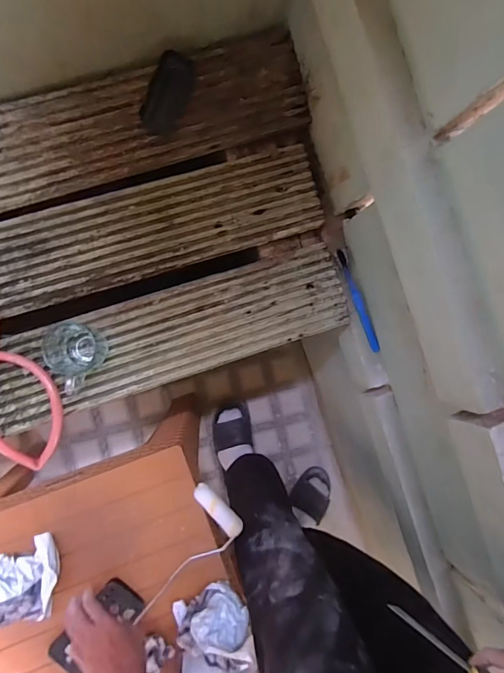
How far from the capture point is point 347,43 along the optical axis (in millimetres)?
432

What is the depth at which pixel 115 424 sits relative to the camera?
3.832 ft

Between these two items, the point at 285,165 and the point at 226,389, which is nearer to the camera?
the point at 285,165

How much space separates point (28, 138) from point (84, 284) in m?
0.221

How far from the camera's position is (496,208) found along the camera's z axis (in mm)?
358

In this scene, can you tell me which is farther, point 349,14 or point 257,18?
point 257,18

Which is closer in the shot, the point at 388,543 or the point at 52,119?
the point at 52,119

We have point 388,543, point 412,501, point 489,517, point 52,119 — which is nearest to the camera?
point 489,517

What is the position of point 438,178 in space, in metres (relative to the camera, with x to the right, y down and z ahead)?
(0.187, -0.158, 0.407)

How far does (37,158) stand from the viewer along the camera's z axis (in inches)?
23.70

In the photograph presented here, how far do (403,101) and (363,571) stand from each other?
0.817 meters

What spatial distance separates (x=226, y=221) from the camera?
2.146ft

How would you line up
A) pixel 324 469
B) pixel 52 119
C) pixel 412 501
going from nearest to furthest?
pixel 52 119
pixel 412 501
pixel 324 469

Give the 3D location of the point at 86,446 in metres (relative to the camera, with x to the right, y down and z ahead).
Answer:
(-0.471, 0.311, 1.150)

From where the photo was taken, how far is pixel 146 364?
2.125 feet

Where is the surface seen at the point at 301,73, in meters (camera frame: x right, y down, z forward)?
(0.077, -0.409, 0.632)

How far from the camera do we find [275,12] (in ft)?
1.985

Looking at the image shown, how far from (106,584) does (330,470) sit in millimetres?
710

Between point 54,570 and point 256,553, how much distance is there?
329 millimetres

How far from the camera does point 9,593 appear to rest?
0.618 metres

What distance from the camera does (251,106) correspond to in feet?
2.075

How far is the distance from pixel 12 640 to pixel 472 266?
0.888 metres

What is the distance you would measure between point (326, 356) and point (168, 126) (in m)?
0.623
